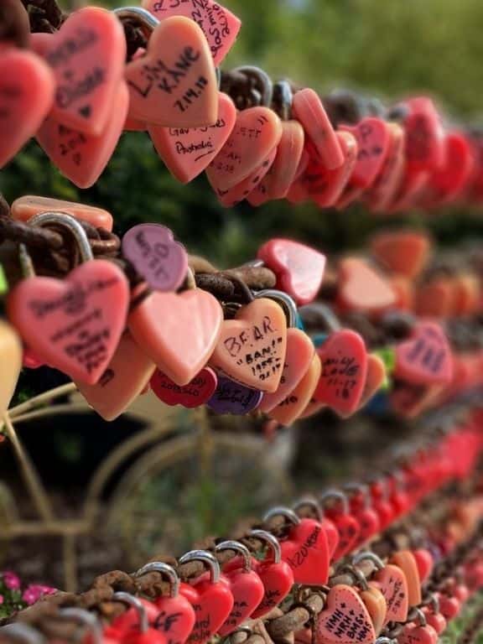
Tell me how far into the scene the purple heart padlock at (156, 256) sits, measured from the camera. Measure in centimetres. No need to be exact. 56
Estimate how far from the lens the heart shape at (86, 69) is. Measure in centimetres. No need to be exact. 52
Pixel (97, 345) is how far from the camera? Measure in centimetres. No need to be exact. 54
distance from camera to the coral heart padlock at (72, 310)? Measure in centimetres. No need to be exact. 53
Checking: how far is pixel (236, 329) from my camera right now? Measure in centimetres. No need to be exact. 61
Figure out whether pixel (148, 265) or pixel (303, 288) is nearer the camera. pixel (148, 265)
